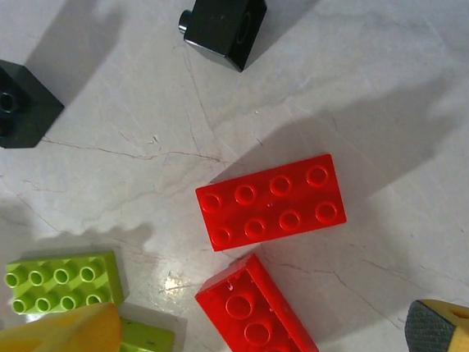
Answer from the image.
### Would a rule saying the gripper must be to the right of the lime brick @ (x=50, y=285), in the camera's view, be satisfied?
Yes

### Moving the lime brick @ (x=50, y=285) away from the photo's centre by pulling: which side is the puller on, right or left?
Left

